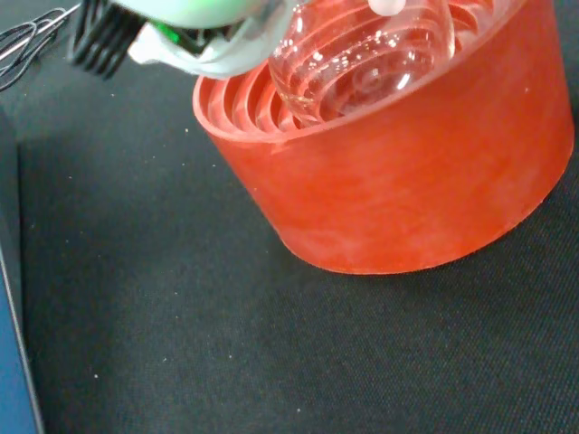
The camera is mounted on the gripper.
From the camera's point of view, is the red ribbed stand located at 398,172 or the flask located at 362,54 farther away? Answer in a sentence.
=> The flask, it's more distant.
If you stretched a string from the flask located at 362,54 straight to the red ribbed stand located at 398,172, how long would it be? [cm] Tell me briefly.
=> Approximately 4.5 cm.
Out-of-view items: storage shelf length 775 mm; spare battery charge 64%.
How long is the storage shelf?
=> 775 mm
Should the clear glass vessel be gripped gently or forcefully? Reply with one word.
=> Gently
How far away does the spot at pixel 336,108 sit from the point where this was shot? [cm] Tell me briefly.
=> About 14.9 cm from the camera.
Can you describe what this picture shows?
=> A clear, rounded glass vessel sits in a red ribbed holder on a dark textured surface, with part of a robot gripper at the top.
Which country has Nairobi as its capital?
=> Kenya
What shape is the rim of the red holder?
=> Round
